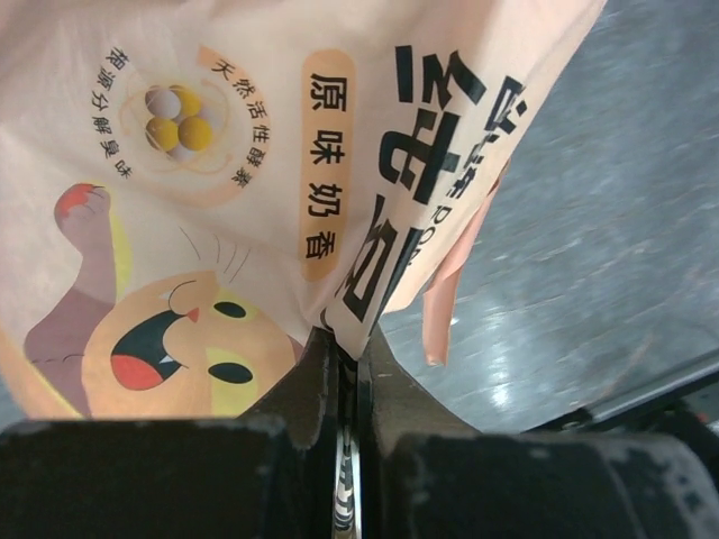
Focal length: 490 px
<question>what is distance of the spot at <73, 265> to the camera</question>
<answer>0.15m</answer>
<question>Tell me how far into the scene the spot at <12, 288> sits, measured from the camera.</question>
<answer>0.15m</answer>
<question>Is the spot at <585, 381> nearer the camera than the spot at <427, 493> is?</question>
<answer>no</answer>
<question>Tell me if the spot at <534, 420> is beyond 0.2m from the camera.</question>
<answer>yes</answer>
<question>Could you check which is nearer to the camera, the spot at <379, 390> or the spot at <487, 426>?</question>
<answer>the spot at <379, 390></answer>
<question>Estimate the distance that separates the spot at <12, 288> and the spot at <487, 426>.</question>
<answer>0.36m</answer>
<question>If you stretched a string from the spot at <379, 390> straight to the spot at <585, 381>, how long would it be?</question>
<answer>0.39m</answer>
